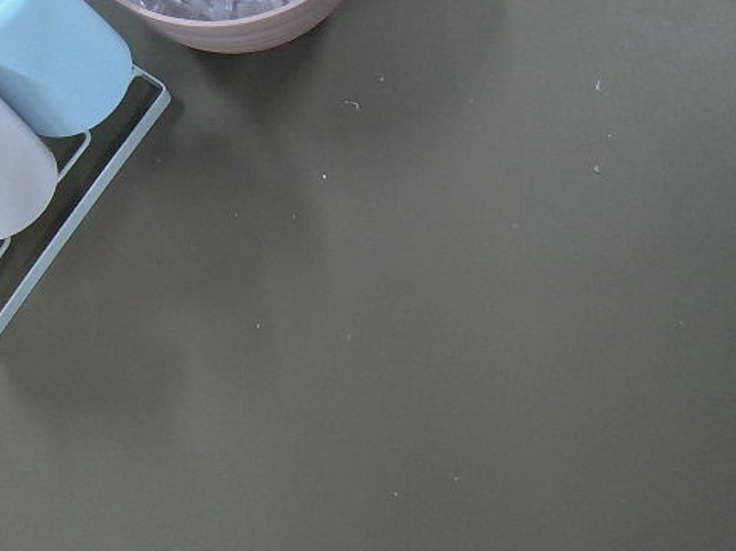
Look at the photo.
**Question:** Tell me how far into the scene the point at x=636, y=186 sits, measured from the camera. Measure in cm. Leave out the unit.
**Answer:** 47.6

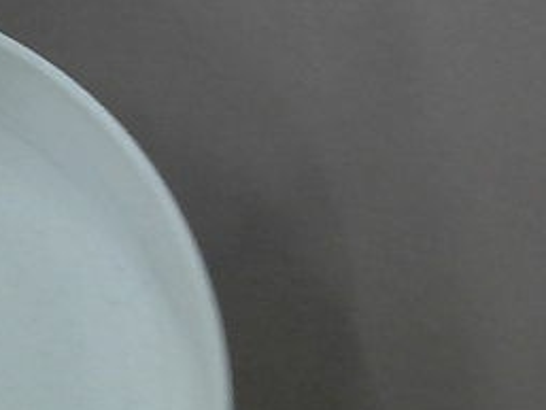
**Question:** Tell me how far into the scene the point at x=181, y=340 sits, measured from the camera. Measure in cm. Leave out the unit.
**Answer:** 22.6

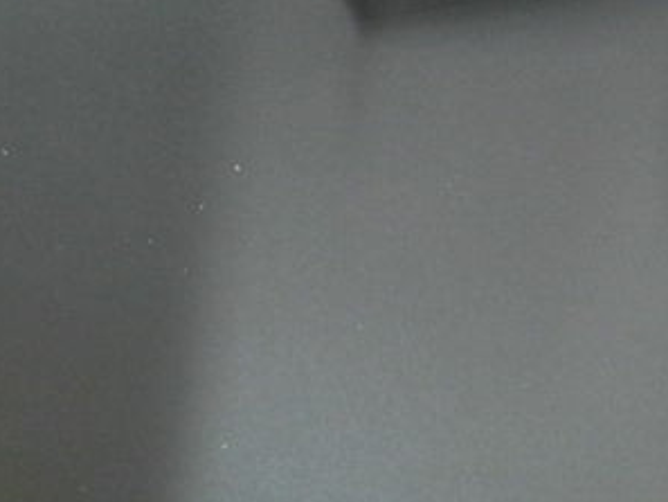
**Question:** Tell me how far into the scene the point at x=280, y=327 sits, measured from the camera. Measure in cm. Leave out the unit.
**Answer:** 33.0

